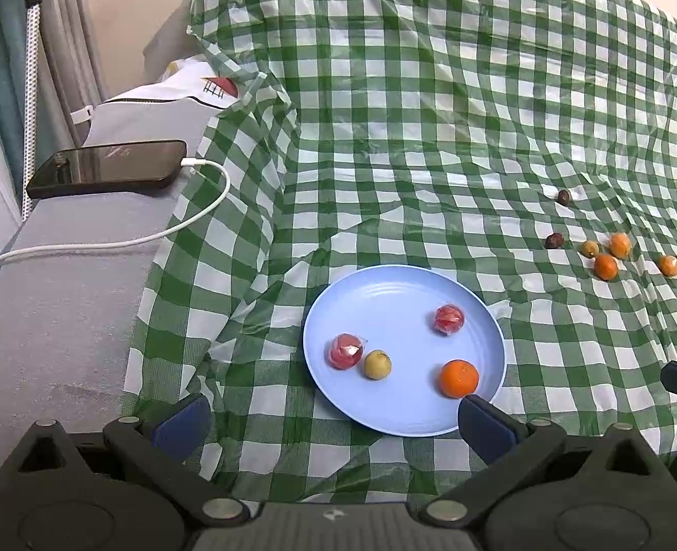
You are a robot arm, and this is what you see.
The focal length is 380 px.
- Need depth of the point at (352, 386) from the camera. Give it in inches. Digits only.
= 13.3
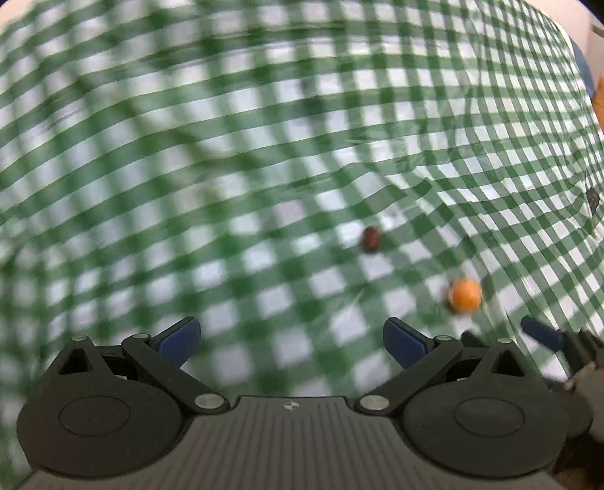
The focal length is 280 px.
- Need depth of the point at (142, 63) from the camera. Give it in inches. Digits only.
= 10.2
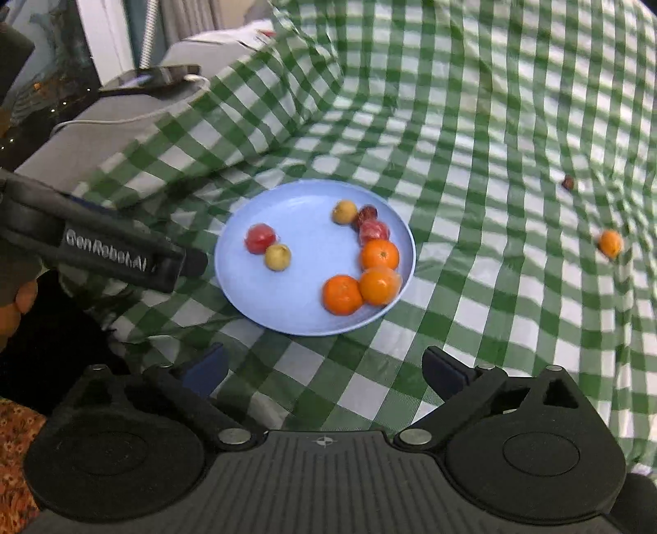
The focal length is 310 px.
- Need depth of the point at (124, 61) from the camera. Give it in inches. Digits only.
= 26.5
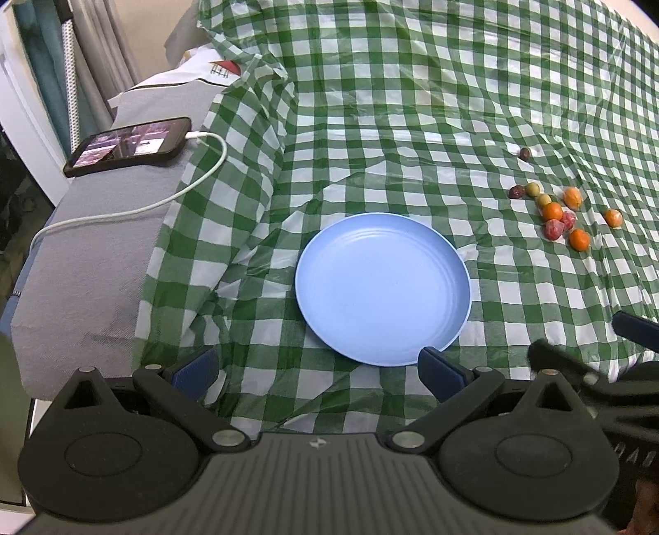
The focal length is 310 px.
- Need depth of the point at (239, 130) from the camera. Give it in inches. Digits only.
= 15.3
